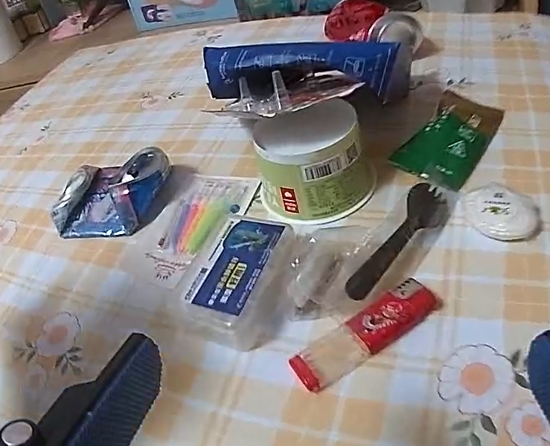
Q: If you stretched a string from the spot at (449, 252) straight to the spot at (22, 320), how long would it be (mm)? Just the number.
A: 313
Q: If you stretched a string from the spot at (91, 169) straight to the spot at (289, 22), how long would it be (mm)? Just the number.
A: 352
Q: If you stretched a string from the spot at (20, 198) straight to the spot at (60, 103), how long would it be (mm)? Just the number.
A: 220
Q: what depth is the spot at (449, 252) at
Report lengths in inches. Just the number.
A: 10.4
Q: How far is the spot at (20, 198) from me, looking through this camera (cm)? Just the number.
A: 44.0
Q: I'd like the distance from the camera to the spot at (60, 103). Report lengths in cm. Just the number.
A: 60.1
